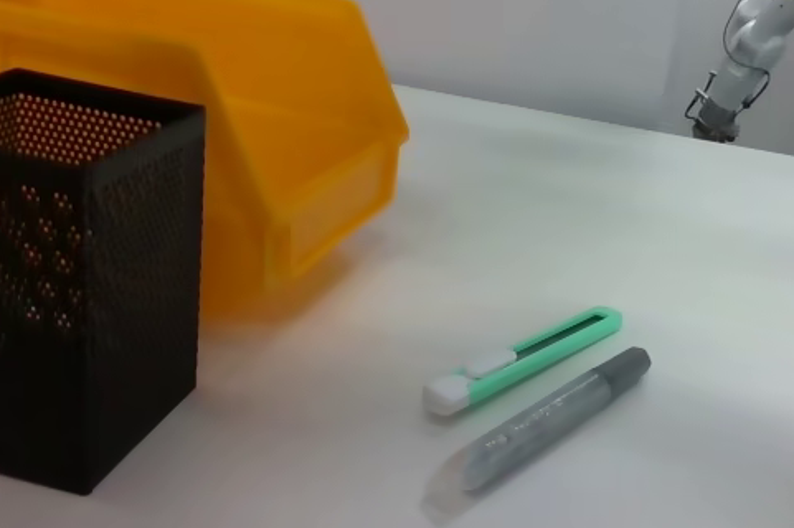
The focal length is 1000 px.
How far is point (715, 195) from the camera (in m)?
0.662
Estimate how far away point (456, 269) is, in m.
0.505
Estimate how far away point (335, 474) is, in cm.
33.9
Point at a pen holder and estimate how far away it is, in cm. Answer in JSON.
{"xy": [66, 278], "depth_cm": 28.7}
